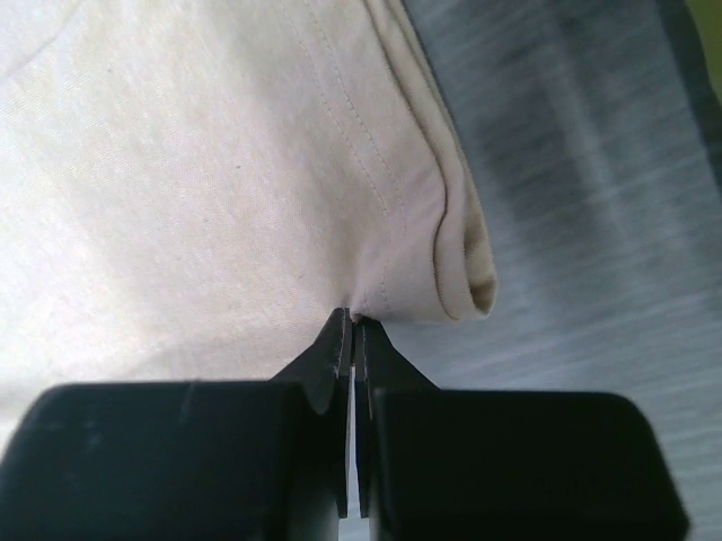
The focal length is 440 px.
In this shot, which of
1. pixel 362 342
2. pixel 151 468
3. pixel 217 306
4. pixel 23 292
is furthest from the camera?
pixel 23 292

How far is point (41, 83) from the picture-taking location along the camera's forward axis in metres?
0.157

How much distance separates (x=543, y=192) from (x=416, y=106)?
45 mm

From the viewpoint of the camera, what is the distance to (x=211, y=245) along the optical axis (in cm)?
16.3

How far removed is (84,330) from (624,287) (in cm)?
21.3

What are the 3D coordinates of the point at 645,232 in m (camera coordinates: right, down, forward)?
(0.081, -0.011, 0.126)

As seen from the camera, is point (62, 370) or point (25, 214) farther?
point (62, 370)

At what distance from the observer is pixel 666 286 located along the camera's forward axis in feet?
0.424

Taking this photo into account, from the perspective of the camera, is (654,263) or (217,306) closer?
(654,263)

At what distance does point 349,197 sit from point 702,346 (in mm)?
118

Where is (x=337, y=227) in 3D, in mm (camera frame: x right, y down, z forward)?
(-8, -14, 148)

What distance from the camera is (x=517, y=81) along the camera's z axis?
0.396 feet

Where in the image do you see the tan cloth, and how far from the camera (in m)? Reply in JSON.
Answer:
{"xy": [203, 169], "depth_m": 0.153}

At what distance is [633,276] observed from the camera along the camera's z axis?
131 millimetres

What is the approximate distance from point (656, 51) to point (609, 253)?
54mm

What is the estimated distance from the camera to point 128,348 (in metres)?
0.191

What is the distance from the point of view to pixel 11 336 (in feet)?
0.681

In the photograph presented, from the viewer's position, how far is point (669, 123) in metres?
0.115
